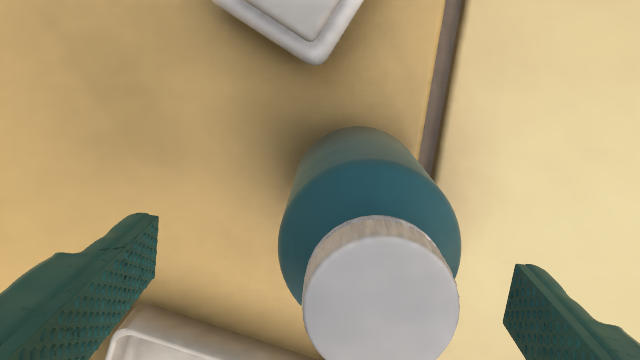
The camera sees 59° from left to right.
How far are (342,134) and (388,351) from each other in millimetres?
112

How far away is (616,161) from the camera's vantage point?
0.256 metres

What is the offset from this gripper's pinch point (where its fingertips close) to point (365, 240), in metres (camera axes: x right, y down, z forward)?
(0.006, -0.019, -0.075)

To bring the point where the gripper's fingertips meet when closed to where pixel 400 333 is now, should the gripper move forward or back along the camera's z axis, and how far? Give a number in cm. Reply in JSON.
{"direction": "back", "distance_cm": 7.0}

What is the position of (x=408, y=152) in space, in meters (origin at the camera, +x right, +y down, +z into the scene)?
(0.034, -0.011, 0.219)

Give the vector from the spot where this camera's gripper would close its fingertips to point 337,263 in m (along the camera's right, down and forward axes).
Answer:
(-0.001, -0.013, -0.074)

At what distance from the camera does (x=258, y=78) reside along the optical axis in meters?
0.251

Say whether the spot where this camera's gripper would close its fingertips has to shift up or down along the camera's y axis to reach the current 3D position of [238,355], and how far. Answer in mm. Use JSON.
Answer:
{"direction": "down", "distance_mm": 47}

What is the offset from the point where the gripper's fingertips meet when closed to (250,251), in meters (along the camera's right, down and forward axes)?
(-0.038, 0.001, 0.063)

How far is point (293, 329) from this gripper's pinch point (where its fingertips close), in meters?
0.084

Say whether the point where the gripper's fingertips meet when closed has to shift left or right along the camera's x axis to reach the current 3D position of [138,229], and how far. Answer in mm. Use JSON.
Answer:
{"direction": "left", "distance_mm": 64}

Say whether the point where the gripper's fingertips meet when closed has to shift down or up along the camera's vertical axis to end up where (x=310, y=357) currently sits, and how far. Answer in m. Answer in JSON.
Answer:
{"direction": "down", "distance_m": 0.055}

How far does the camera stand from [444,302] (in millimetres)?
133

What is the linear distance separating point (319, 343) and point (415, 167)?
2.66 inches

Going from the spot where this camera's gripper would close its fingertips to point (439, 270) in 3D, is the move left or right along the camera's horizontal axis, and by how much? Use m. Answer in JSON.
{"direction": "right", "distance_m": 0.023}

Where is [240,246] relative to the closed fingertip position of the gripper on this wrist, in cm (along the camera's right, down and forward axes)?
(-4.3, -0.1, 6.3)

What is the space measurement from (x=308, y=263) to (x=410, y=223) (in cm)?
2.9

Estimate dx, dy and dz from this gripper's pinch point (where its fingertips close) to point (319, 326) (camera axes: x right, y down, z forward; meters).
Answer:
(-0.005, 0.002, -0.070)

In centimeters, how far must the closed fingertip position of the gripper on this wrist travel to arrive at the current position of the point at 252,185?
7.3

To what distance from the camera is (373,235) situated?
0.430ft
